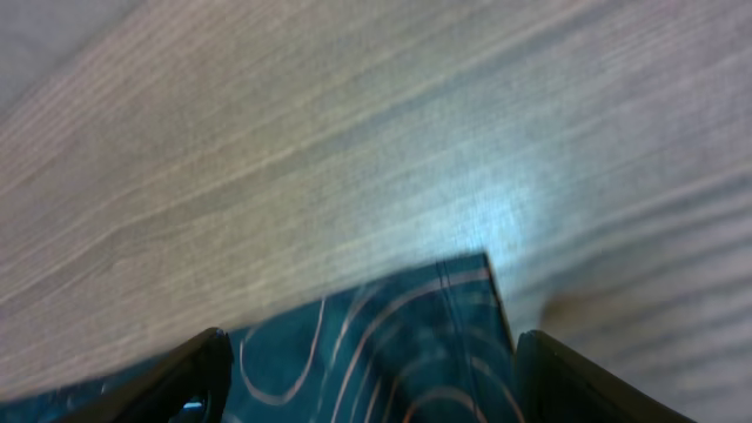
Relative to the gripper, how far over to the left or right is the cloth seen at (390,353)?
About 8 millimetres to the right, I think.
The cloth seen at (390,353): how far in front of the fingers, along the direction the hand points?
Around 54 millimetres to go.
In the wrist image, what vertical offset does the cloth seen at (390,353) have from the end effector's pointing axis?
Offset is 55 millimetres down.
